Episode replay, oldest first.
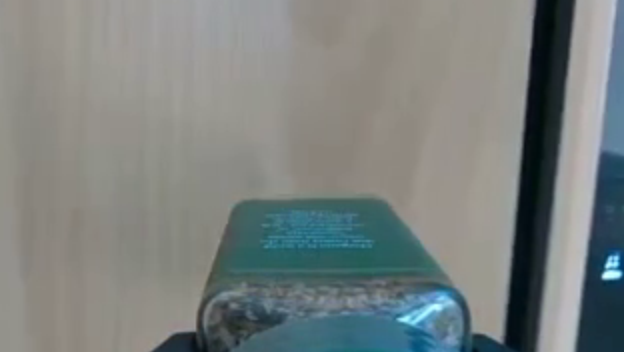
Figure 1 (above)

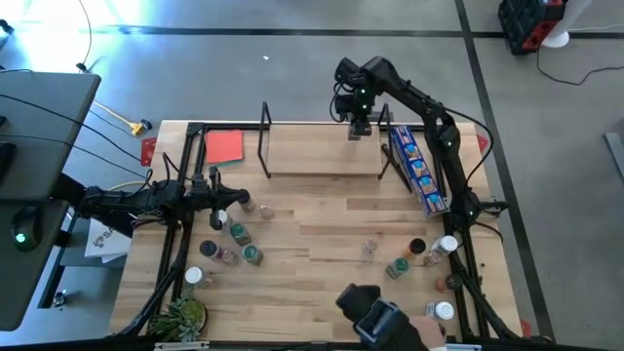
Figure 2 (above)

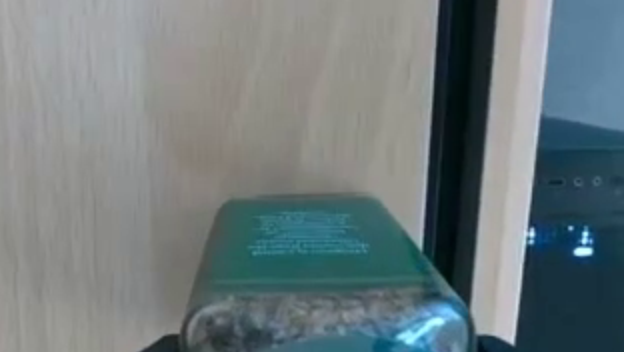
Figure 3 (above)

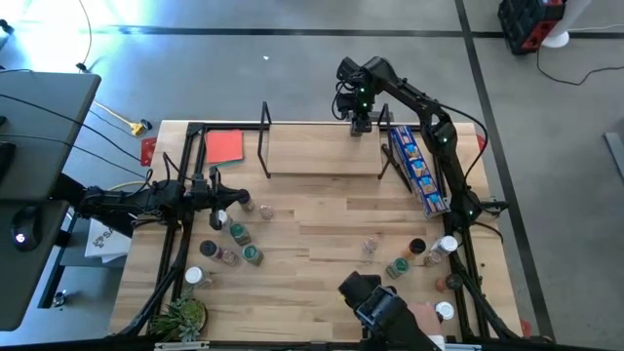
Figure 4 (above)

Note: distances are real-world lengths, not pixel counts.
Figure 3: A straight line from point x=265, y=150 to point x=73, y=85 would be 5 cm long.
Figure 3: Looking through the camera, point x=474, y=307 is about 19 cm away.
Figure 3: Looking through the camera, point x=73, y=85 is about 16 cm away.
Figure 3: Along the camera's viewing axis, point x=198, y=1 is 16 cm out.
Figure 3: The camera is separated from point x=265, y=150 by 16 cm.
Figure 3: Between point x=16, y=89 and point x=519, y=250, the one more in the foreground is point x=16, y=89.
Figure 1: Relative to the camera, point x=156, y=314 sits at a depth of 20 cm.
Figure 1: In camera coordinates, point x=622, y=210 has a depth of 55 cm.
